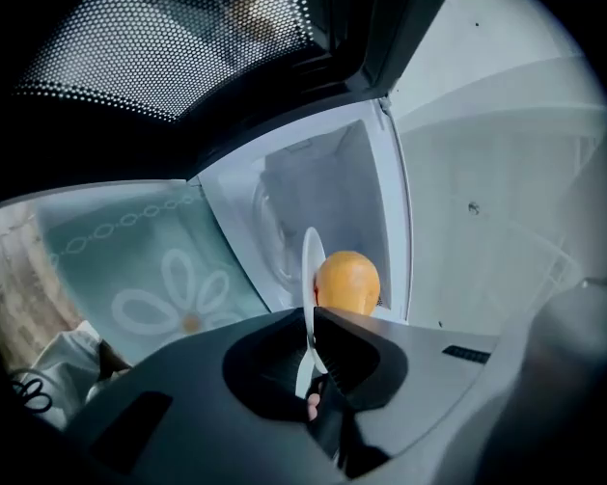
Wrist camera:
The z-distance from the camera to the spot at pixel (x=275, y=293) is 26.7 centimeters.
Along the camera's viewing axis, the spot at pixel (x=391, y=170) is 12.6 centimeters out.
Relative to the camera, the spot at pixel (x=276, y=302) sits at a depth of 27.3 centimeters.
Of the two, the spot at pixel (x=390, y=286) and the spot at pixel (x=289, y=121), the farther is the spot at pixel (x=390, y=286).
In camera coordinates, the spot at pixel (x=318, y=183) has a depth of 39.4 centimeters.
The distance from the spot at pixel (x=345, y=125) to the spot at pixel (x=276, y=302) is 29.7 centimeters.
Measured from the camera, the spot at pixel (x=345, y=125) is 12.2 centimeters away.
